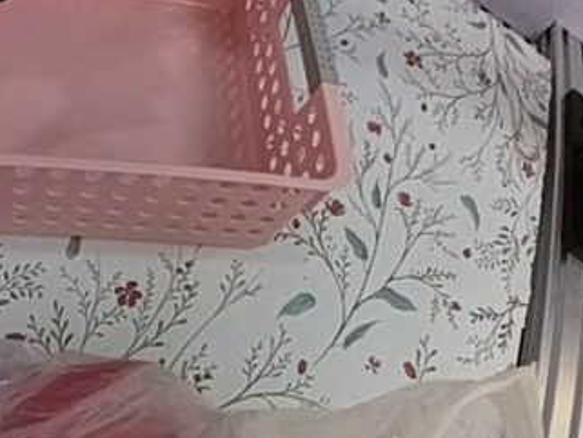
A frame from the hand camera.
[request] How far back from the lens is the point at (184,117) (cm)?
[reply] 36.8
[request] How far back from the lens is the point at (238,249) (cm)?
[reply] 34.2
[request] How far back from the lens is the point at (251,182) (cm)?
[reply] 26.5
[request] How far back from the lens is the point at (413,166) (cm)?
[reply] 43.1
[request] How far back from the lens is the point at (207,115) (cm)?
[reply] 37.6
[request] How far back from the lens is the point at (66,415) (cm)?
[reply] 21.5
